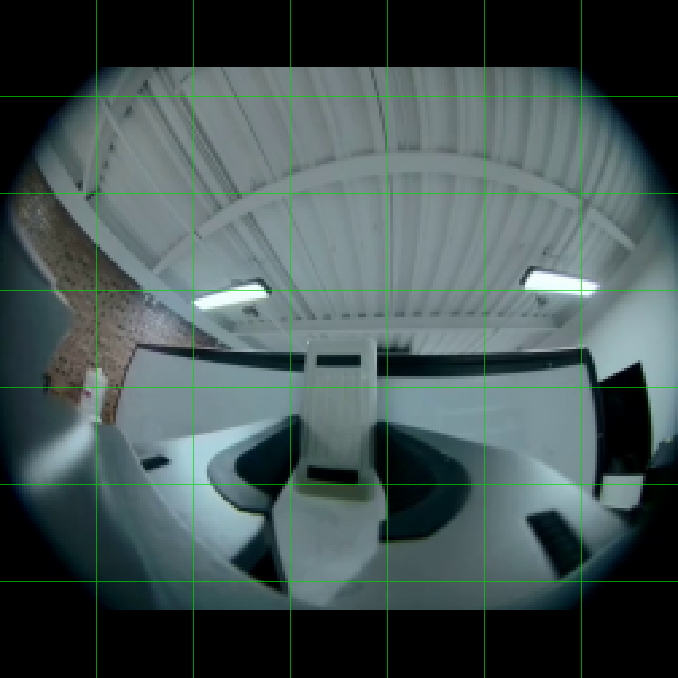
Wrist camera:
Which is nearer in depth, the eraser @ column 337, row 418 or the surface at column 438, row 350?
eraser @ column 337, row 418
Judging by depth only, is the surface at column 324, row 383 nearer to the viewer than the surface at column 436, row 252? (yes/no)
Yes.
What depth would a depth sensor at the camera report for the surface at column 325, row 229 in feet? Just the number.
3.9
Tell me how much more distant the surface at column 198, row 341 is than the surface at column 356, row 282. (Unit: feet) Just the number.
1.5
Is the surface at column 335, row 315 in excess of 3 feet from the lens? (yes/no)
Yes.
